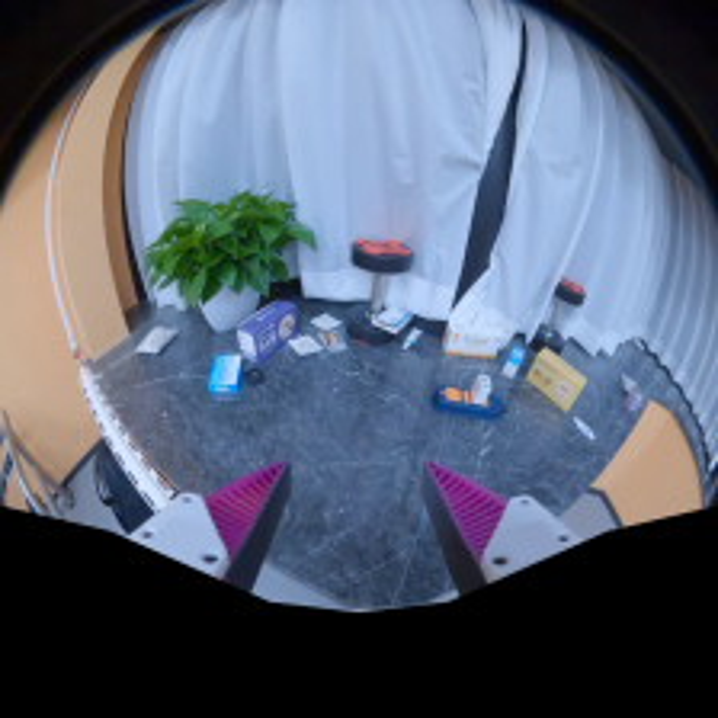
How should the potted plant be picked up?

By its pot, gently and upright.

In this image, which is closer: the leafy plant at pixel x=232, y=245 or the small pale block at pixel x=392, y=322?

leafy plant

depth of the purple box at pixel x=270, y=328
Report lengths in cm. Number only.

68.3

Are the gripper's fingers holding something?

No, there is nothing between the gripper's fingers.

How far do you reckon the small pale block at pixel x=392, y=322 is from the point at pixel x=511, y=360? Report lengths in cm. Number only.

36.4

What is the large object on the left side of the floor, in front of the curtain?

It is a leafy green plant in a white pot.

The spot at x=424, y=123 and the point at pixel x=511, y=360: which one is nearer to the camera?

spot at x=424, y=123

